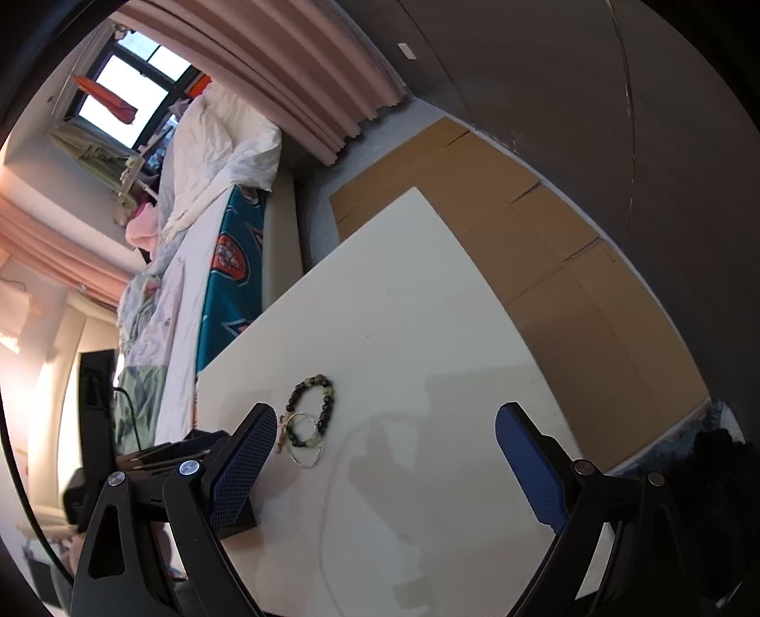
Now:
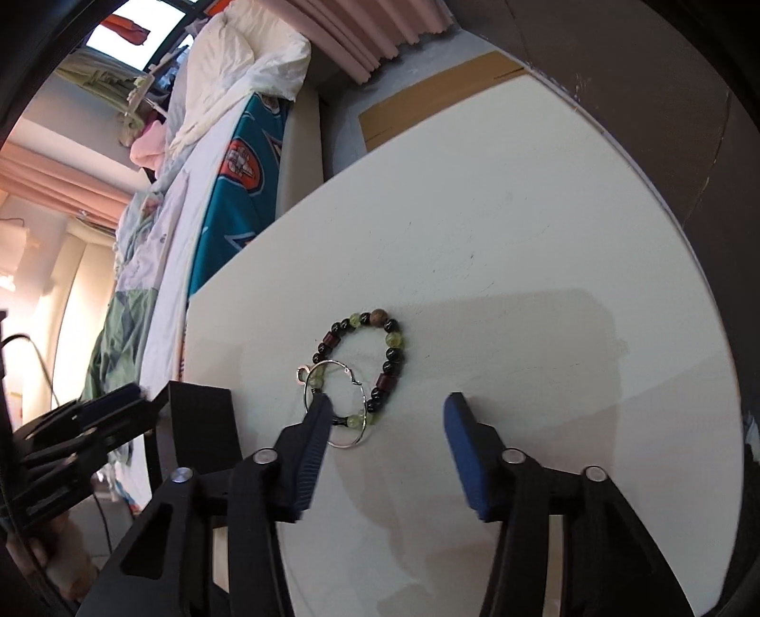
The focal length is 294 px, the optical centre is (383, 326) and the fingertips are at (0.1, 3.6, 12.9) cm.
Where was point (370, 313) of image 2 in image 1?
[315, 376]
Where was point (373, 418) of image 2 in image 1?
[322, 441]
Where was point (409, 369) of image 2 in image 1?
[337, 408]
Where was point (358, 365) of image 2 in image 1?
[311, 411]
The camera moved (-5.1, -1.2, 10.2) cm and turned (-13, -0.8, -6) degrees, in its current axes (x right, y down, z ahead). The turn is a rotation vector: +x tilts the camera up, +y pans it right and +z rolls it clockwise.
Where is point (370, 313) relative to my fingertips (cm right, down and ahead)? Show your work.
Same point in image 1: (315, 376)
Lens distortion: small
Without the rotation = (315, 376) rotated by (13, 0.8, 6) degrees = (319, 302)
Shift in x = 319 - 370 = -51 px
Pixels from centre = 319 - 383 = -64 px
Depth = (focal length * move right - pixels from centre * move ahead) / shift = (294 * (-5.1) - (-64) * 10.2) / (-51) = (-1499.4 - (-652.8)) / (-51) = -846.6 / (-51) = 16.6 cm
Right of the camera = (x - centre x) * depth / focal length = (370 - 383) * 16.6 / 294 = -0.7 cm
Down from the camera = (y - centre y) * depth / focal length = (313 - 326) * 16.6 / 294 = -0.7 cm
From the fingertips = (right, down, depth) - fingertips = (-0.7, -0.7, 16.6) - (0.1, 3.6, 12.9) = (-0.8, -4.3, 3.7) cm
Would closing now pinch that exact spot? no
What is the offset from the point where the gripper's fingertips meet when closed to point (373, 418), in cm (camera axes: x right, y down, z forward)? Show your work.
Same point in image 1: (322, 441)
Lens distortion: too large to triangulate
Depth ~ 14.6 cm
Right of the camera ~ -0.5 cm
Down from the camera ~ 4.8 cm
From the fingertips = (right, down, depth) - fingertips = (-0.5, 4.8, 14.6) - (0.1, 3.6, 12.9) = (-0.6, 1.2, 1.7) cm
Would closing now pinch that exact spot? maybe
